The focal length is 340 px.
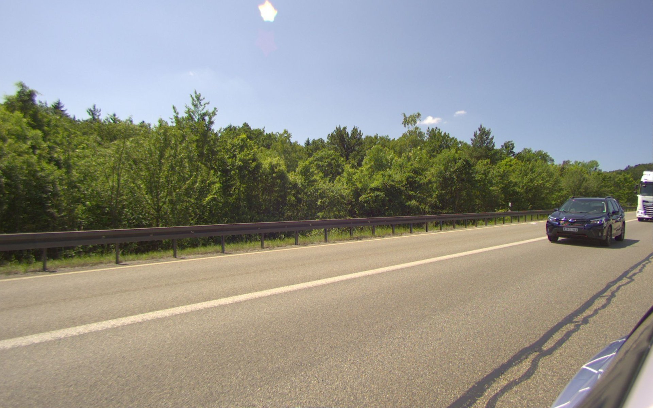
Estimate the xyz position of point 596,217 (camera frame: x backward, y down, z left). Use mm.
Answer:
(-11489, 571, -9345)

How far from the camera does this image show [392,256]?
8944 millimetres

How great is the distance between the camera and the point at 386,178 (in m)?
22.4

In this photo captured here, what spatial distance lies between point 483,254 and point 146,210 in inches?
536

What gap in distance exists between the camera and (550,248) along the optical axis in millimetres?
10559

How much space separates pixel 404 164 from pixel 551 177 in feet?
93.9

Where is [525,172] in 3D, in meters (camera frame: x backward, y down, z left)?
(-42.79, -3.34, -25.79)

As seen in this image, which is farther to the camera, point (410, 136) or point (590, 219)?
point (410, 136)

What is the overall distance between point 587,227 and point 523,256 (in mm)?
4591

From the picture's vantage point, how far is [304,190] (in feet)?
71.6

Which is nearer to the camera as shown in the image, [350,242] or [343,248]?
[343,248]

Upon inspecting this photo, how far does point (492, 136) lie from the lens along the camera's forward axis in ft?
136

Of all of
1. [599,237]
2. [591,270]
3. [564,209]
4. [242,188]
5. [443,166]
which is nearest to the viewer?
[591,270]

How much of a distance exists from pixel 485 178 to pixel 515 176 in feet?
26.9

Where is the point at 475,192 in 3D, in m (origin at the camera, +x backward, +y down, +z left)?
(-36.94, -0.79, -16.82)

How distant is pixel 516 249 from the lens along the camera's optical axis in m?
10.3

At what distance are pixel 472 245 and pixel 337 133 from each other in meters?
45.7

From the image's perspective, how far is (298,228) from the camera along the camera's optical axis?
1111cm

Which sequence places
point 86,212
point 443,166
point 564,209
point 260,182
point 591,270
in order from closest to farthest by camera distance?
point 591,270 < point 564,209 < point 86,212 < point 260,182 < point 443,166

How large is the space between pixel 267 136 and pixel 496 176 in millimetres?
29734

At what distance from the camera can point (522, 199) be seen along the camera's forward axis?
140 ft

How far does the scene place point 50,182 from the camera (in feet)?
45.2

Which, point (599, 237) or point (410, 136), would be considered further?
point (410, 136)
